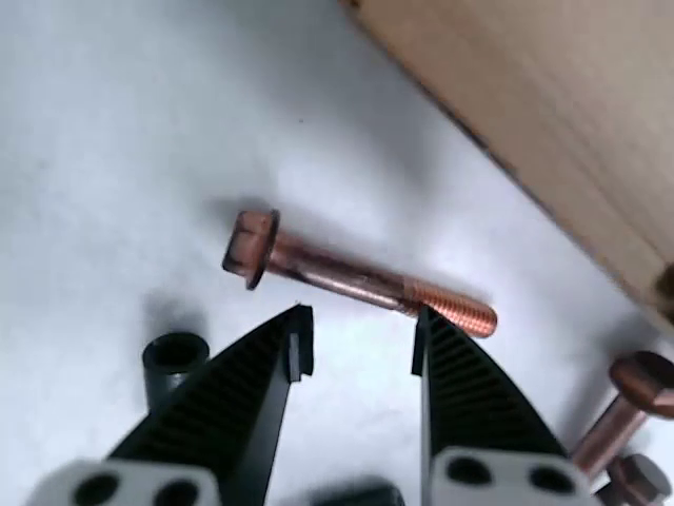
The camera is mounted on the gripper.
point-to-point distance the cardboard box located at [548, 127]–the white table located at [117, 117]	10.1 centimetres.
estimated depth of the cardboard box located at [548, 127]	11.0 centimetres.
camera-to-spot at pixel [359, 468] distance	16.2 centimetres.
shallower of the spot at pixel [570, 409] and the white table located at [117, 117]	The white table located at [117, 117].
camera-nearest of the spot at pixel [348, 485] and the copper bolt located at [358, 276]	The copper bolt located at [358, 276].
